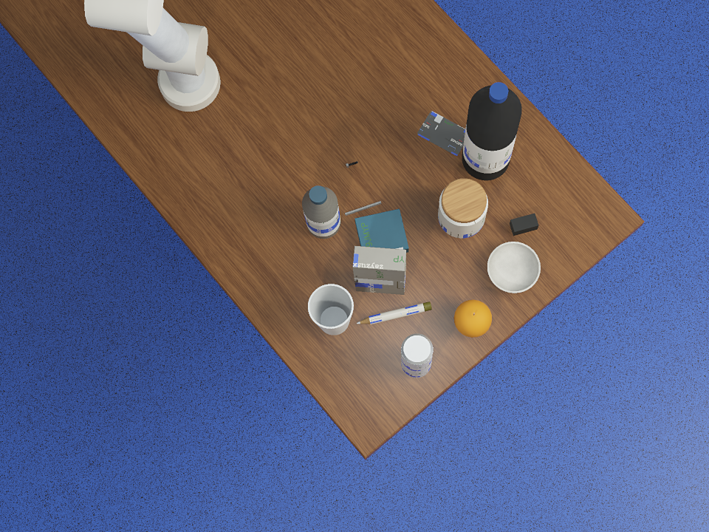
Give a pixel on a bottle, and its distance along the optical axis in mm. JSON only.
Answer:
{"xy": [490, 131], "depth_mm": 2043}

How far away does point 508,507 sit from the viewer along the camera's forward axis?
9.384ft

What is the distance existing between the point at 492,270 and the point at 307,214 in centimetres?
34.7

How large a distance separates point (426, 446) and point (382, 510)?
17.9 cm

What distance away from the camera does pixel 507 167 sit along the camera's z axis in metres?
2.260

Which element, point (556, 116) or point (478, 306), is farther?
point (556, 116)

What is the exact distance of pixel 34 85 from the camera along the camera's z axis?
317.6cm

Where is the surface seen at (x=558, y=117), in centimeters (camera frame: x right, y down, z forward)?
(50.9, -37.1, 310.3)

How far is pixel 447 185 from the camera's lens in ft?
7.110

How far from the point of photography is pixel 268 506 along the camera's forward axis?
288.0 centimetres

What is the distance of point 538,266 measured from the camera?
2197mm

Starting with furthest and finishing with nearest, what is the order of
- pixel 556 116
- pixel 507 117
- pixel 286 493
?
pixel 556 116 → pixel 286 493 → pixel 507 117

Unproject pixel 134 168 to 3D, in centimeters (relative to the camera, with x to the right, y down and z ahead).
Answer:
(-40.8, -18.1, 230.1)

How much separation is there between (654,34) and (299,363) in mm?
1491

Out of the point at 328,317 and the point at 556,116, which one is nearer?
the point at 328,317

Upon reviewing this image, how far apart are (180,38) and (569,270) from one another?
79.2 cm

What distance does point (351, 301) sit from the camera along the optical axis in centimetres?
210.8

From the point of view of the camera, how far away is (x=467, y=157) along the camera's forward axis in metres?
2.209
